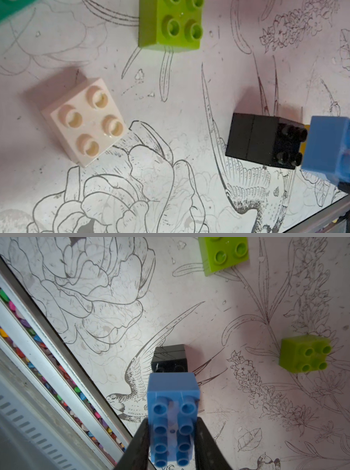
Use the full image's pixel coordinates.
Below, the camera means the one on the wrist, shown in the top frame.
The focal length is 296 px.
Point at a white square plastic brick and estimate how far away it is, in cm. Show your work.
Position in the image: (84, 122)
Edge pixels: (59, 140), (115, 103)
Size in pixels = √((115 - 59)² + (140 - 103)²) = 67 px
True size ≈ 3.3 cm
Distance = focal length · true size / size in pixels = 296 · 3.3 / 67 = 14.6 cm
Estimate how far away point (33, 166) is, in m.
0.155
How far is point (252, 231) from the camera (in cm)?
26.0
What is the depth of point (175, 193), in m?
0.209
